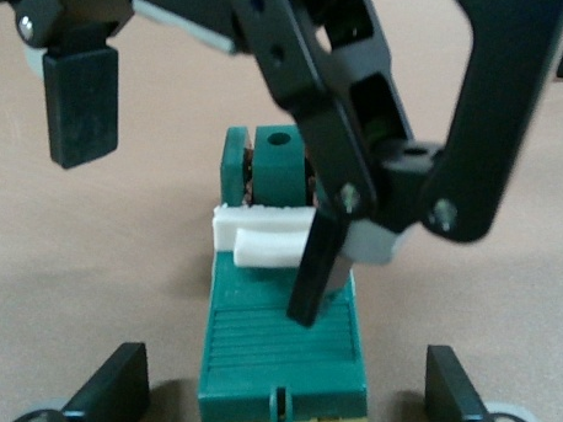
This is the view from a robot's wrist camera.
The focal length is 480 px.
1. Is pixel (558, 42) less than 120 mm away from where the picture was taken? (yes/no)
yes
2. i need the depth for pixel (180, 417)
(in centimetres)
14.8 cm, roughly.
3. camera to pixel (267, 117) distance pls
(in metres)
Its depth is about 0.283 m.
